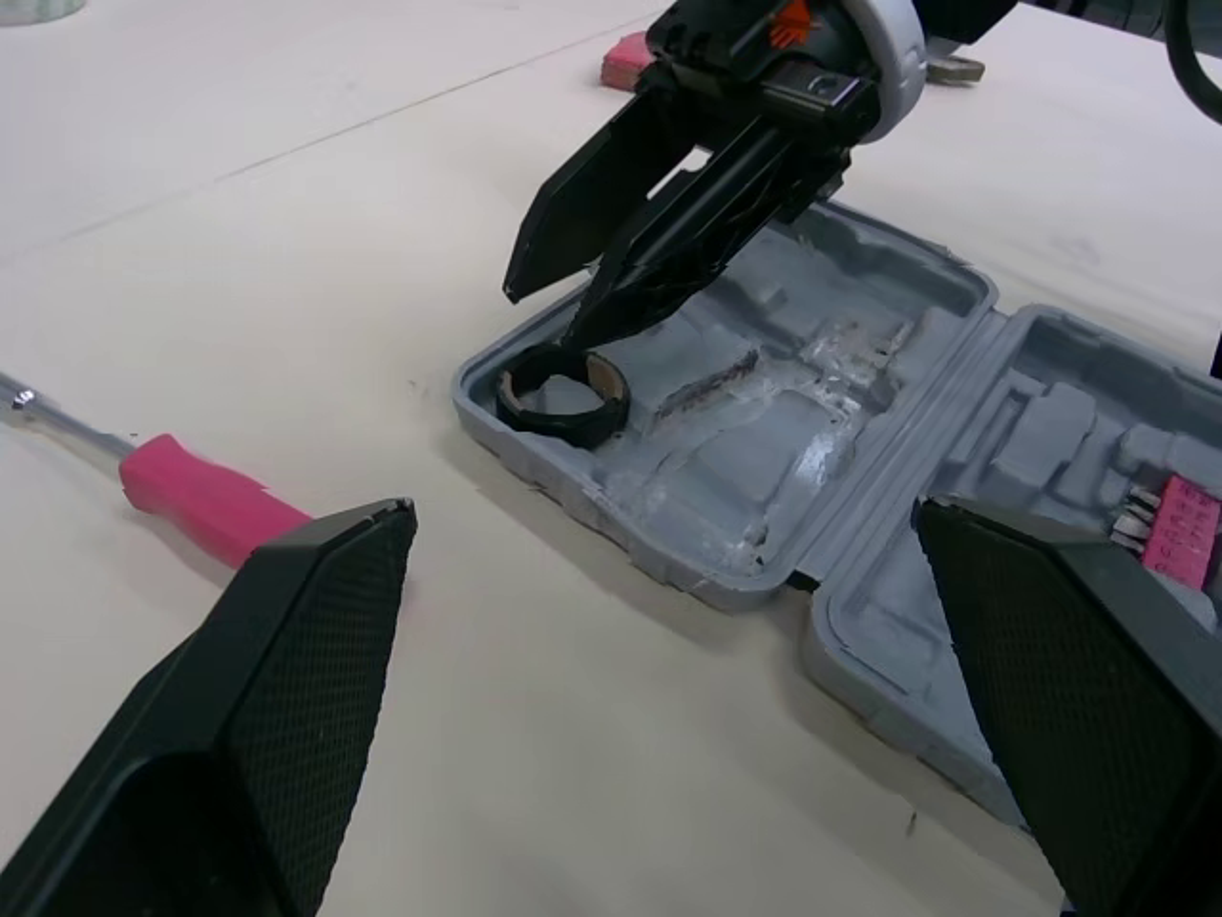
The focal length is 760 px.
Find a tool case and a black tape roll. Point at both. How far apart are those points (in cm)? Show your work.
Tool case: at (846, 377), depth ≈ 27.5 cm
Black tape roll: at (545, 362), depth ≈ 25.4 cm
Gap across the image ≈ 10.9 cm
Depth gap = 27.5 - 25.4 = 2.1 cm
Straight-line distance = sqrt(gap across the image^2 + depth gap^2) = sqrt(10.9^2 + 2.1^2) = 11.1 cm
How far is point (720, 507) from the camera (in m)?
0.23
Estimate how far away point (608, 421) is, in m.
0.24
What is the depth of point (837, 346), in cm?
28.7
